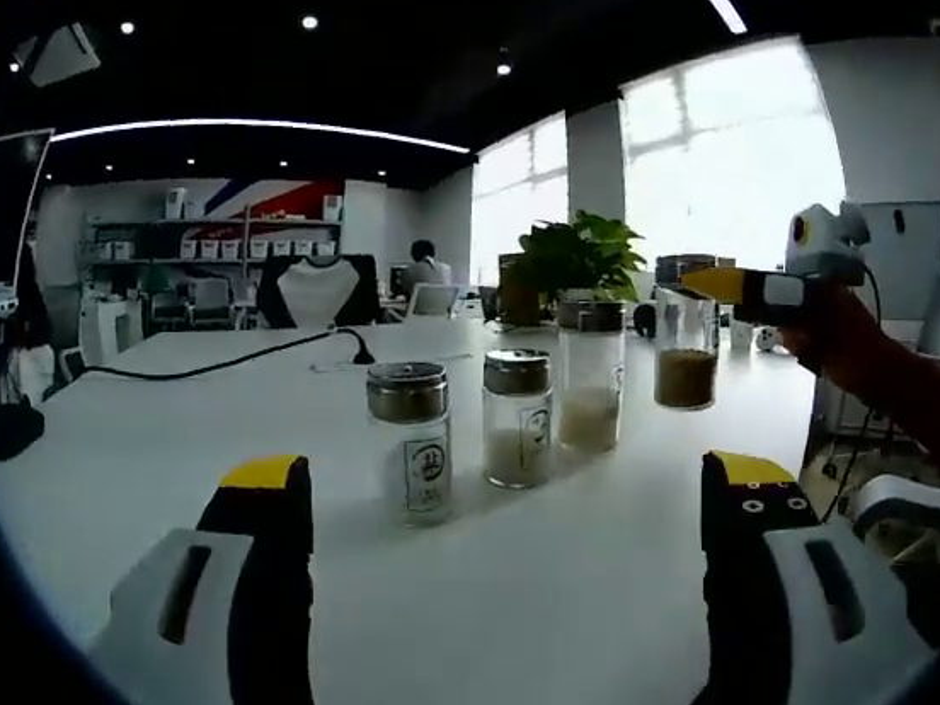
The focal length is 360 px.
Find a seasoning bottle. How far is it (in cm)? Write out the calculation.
Pixel: (518, 390)
Endpoints: (484, 418), (550, 418)
Apparent span = 550 - 484 = 66 px
Real span ≈ 4.2 cm
Depth = focal length * real span / apparent span = 360 * 4.2 / 66 = 22.9 cm
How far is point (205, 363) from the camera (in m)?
0.45
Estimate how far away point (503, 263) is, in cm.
127.5
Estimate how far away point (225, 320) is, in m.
3.08
